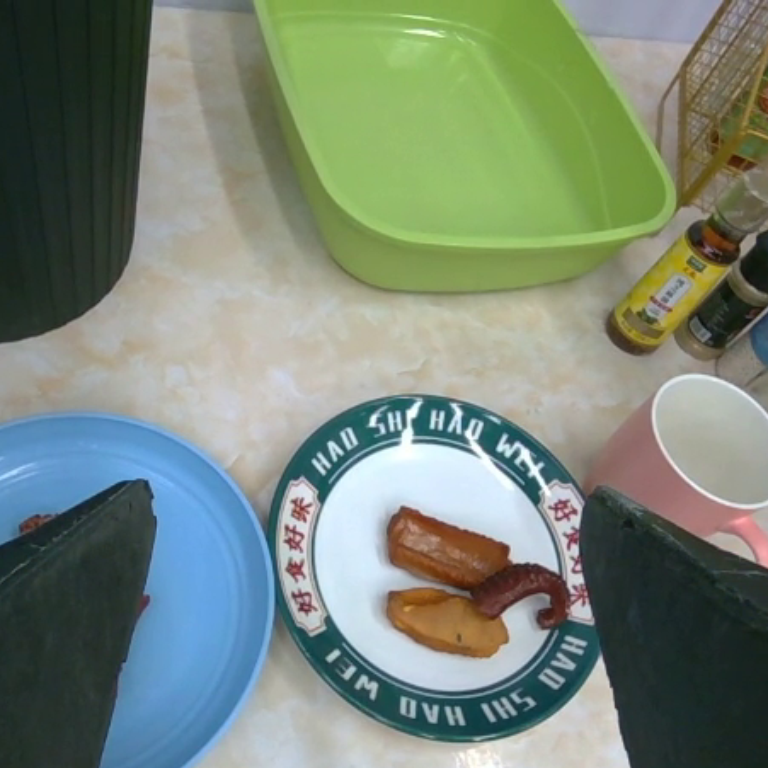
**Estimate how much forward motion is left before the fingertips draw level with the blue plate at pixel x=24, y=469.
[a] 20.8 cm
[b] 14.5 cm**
[b]

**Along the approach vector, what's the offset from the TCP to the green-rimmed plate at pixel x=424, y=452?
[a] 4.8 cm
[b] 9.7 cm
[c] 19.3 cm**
[c]

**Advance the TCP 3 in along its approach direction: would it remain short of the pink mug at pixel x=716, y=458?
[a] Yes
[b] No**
[a]

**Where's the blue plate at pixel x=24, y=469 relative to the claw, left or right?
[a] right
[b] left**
[b]

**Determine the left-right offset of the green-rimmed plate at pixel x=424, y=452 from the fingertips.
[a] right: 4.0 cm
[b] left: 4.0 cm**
[a]

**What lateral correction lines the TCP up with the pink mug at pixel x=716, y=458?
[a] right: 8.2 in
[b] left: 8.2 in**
[a]

